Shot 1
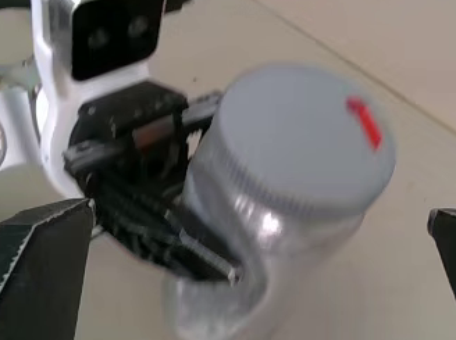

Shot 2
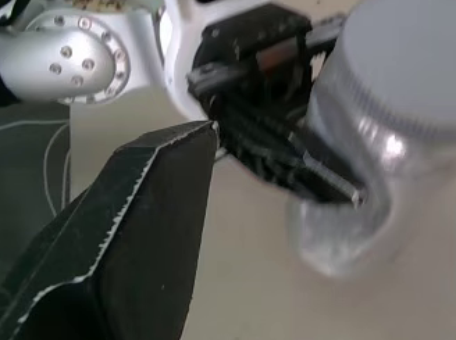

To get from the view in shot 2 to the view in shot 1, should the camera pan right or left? Right.
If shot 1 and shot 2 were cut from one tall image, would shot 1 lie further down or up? Up.
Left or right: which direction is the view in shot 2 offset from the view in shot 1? Left.
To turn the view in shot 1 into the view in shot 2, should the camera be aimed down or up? Down.
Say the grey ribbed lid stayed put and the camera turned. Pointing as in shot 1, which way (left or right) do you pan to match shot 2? Left.
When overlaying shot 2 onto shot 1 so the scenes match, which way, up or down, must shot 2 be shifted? Down.
